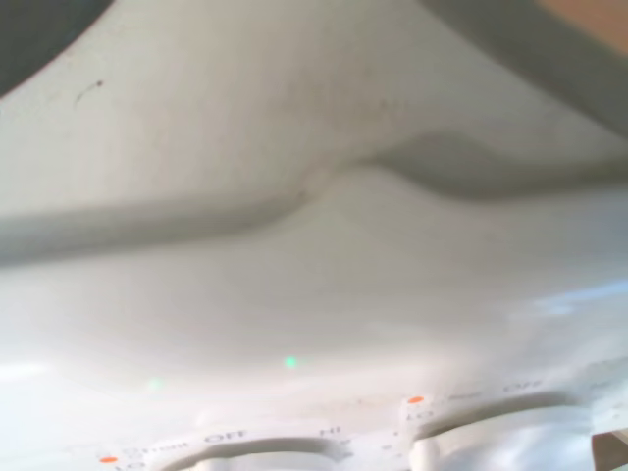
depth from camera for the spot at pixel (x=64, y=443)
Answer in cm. Close to 12 centimetres.
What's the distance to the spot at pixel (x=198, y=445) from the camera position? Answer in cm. The spot at pixel (x=198, y=445) sits about 13 centimetres away.
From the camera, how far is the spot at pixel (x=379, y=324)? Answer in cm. I'd estimate 11 centimetres.
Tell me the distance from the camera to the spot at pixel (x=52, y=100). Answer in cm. About 11 centimetres from the camera.
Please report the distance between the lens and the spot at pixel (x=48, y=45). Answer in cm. 11 centimetres, roughly.
